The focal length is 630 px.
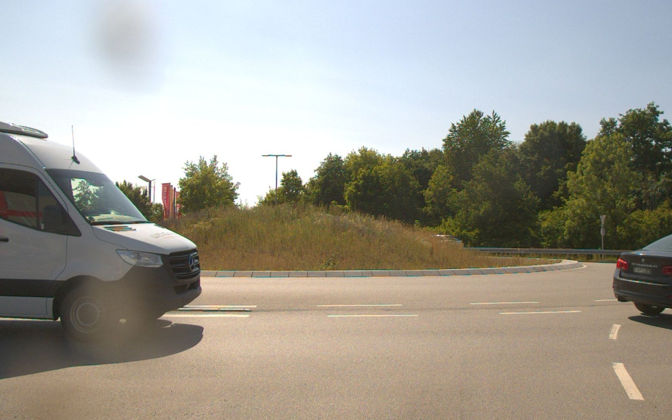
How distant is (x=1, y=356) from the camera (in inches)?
281

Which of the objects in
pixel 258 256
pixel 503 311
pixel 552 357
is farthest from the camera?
pixel 258 256

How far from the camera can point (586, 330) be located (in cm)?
884

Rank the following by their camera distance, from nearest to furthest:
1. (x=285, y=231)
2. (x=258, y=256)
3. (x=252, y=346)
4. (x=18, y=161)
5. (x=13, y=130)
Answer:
1. (x=252, y=346)
2. (x=18, y=161)
3. (x=13, y=130)
4. (x=258, y=256)
5. (x=285, y=231)

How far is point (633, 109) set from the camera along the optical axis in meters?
62.6

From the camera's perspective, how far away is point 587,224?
45.8 meters

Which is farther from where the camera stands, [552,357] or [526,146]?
[526,146]

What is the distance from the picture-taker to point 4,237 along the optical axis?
7962 mm

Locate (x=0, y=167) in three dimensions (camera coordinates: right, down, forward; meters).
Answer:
(-4.22, -0.51, 8.09)

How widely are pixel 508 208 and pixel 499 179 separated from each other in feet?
10.1

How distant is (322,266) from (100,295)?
47.0 feet

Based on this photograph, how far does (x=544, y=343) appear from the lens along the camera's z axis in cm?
786

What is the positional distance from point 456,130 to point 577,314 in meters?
65.5

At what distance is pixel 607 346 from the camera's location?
25.1ft

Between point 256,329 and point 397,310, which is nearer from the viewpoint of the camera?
point 256,329

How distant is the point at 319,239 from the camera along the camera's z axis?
81.5 ft

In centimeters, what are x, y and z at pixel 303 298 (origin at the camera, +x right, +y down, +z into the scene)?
(-63, 166, 1248)

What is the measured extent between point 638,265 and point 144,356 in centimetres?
733

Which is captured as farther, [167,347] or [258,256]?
[258,256]

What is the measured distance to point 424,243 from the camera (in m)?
25.6

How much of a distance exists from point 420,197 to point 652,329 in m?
67.6

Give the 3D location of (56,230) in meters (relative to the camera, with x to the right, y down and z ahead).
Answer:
(-3.44, 0.24, 7.89)

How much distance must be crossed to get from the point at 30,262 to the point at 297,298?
5524mm
